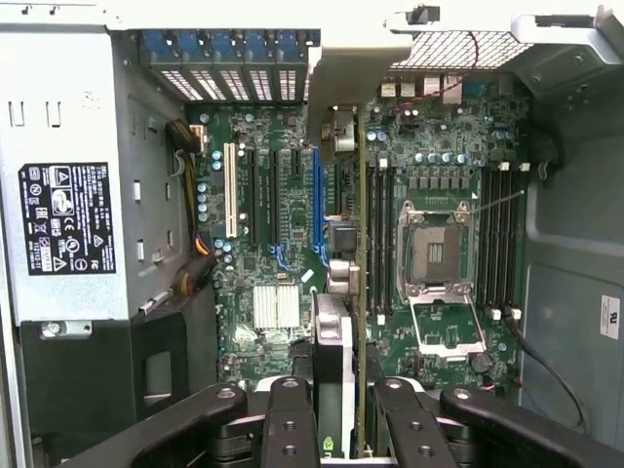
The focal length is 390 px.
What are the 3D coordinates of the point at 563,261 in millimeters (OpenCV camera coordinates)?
(220, 20, 332)

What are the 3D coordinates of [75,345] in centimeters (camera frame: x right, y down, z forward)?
(-14.0, 6.4, 22.6)

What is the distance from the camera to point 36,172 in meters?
0.22

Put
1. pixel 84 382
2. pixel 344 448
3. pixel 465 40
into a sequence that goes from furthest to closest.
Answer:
pixel 465 40, pixel 84 382, pixel 344 448

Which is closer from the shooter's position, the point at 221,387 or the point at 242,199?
the point at 221,387

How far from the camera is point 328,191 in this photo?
0.37m

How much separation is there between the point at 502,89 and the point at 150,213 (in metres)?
0.32

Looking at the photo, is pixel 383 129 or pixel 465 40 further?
pixel 383 129

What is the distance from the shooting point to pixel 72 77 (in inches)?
8.31

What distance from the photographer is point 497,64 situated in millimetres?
315

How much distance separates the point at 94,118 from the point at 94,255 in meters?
0.08

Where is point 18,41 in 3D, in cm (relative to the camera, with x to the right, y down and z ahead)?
(-16.0, -10.8, 20.8)

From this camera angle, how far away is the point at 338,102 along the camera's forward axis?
0.12m

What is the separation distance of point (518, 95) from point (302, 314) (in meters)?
0.30

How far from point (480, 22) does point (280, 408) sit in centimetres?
22.6

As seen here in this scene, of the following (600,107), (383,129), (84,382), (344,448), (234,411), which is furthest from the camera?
(383,129)

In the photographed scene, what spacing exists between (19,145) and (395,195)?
0.29m

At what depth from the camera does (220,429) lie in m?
0.09

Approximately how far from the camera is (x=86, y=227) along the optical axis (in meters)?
0.22

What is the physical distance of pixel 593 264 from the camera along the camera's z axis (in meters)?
0.30

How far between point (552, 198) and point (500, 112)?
95mm

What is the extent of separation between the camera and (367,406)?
0.12 metres

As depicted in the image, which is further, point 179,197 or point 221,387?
point 179,197
